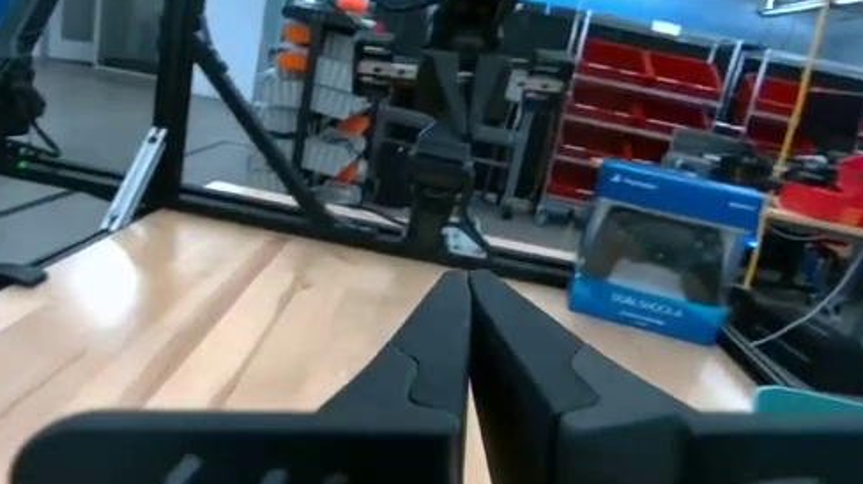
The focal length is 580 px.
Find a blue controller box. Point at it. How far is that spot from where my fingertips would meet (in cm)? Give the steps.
Where the fingertips would meet: pixel (461, 293), depth ≈ 10.9 cm
Blue controller box: pixel (671, 234), depth ≈ 64.1 cm
Ahead = object depth − fingertip depth = 64.1 − 10.9 = 53.2 cm
Right of the fingertips ≈ 28.6 cm
Down from the fingertips ≈ 2.4 cm
Straight-line distance = √(ahead² + right² + down²) = √(53.2² + 28.6² + 2.4²) = 60.4 cm
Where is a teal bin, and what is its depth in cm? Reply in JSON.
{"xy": [777, 398], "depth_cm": 39.5}
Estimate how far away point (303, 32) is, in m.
2.518
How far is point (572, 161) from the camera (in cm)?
379.6
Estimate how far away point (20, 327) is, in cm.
43.5
